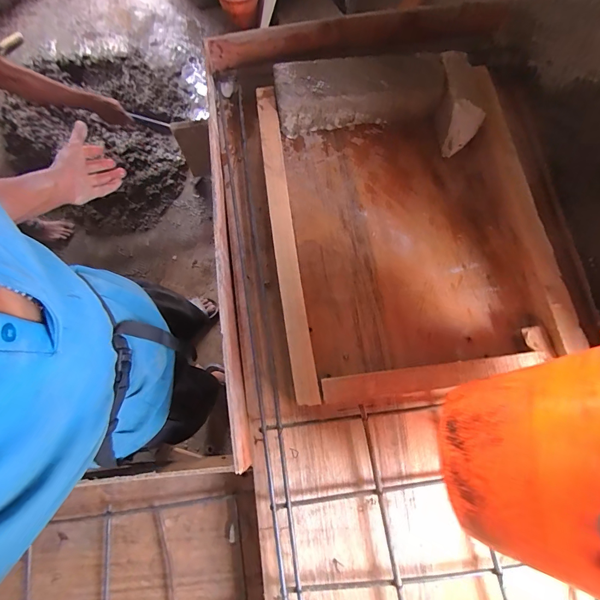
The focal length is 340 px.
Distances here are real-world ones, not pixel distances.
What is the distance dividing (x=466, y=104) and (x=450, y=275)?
297 millimetres

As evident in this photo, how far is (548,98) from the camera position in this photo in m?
0.618

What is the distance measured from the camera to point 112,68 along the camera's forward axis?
1885 mm

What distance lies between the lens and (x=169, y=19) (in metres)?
2.165

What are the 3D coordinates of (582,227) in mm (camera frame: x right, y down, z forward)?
(474, -121, 567)

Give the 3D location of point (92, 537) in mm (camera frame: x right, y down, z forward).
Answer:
(-341, 391, 558)

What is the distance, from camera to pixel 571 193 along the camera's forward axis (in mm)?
585

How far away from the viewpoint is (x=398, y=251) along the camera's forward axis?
0.589m

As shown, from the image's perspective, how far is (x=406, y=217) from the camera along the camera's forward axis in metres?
0.608

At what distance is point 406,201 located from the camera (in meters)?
0.615

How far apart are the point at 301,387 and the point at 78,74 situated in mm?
2308

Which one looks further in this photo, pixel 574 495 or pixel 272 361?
pixel 272 361

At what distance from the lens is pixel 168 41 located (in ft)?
6.860

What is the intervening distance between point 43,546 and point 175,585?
0.229 metres

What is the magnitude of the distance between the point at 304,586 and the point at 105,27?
9.543 feet

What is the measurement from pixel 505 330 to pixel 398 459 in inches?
10.45

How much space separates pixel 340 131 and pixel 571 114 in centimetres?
39.1

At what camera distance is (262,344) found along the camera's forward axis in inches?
21.77

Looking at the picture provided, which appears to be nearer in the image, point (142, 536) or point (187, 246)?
point (142, 536)

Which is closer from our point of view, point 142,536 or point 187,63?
point 142,536

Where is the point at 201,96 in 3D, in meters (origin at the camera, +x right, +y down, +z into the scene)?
(-0.548, -1.131, 1.882)

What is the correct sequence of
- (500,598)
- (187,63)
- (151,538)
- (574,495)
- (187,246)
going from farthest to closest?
1. (187,63)
2. (187,246)
3. (151,538)
4. (500,598)
5. (574,495)

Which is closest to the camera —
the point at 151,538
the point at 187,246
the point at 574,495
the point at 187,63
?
the point at 574,495
